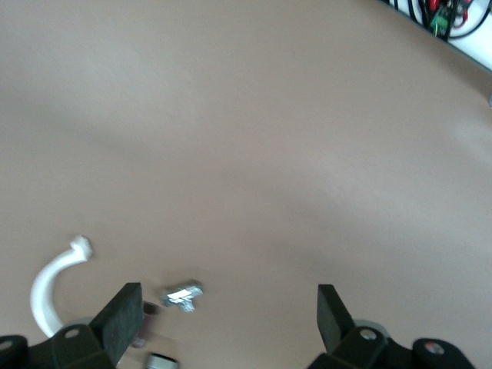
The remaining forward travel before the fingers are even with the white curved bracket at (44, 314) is 26cm.
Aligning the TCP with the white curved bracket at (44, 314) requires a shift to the left.
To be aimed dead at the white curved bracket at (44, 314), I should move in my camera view down.
